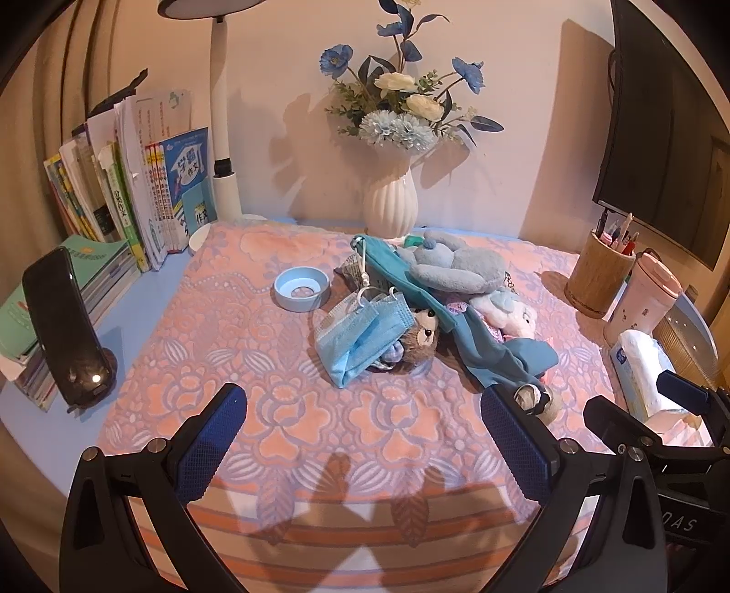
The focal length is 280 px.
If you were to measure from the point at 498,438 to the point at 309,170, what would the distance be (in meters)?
0.522

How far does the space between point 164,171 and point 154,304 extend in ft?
0.699

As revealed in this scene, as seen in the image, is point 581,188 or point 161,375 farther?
point 581,188

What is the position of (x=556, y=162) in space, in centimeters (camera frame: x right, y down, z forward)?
(40.8, -29.9, 43.0)

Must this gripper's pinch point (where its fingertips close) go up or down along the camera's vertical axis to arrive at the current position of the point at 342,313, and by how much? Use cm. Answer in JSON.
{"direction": "up", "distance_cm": 2.6}

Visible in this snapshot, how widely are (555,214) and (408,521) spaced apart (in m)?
0.650

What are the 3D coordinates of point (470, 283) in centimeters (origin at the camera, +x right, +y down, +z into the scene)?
(11.4, -2.1, 28.0)

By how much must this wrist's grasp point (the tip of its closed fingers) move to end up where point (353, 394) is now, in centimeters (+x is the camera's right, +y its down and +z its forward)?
(-0.7, 4.5, 11.1)

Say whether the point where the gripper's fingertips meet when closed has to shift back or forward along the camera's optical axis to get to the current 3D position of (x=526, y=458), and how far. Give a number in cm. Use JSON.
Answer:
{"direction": "back", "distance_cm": 6.3}

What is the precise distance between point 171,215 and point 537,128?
0.699 m

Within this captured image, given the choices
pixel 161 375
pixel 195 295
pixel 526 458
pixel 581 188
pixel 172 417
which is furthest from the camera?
pixel 581 188

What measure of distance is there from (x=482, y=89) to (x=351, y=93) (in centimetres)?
23.8

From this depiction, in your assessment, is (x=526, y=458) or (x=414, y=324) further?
(x=414, y=324)

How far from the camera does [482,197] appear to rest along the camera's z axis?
505mm

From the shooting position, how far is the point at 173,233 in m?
0.402

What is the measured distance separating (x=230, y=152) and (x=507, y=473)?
25.29 inches

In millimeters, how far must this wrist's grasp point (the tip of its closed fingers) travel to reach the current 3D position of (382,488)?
113

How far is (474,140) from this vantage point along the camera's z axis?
1.414ft

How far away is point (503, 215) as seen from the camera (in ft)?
1.730

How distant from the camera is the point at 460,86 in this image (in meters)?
0.363

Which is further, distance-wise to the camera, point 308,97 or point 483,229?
point 483,229

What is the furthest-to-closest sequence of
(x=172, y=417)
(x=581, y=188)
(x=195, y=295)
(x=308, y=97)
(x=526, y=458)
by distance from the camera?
1. (x=581, y=188)
2. (x=308, y=97)
3. (x=195, y=295)
4. (x=172, y=417)
5. (x=526, y=458)

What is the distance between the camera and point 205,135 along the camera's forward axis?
16.13 inches

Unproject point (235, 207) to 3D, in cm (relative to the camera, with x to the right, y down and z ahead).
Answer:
(-23.8, -18.2, 46.6)

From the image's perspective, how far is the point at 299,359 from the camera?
0.267 metres

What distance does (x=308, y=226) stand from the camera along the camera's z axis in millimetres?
502

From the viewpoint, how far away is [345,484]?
17.8 cm
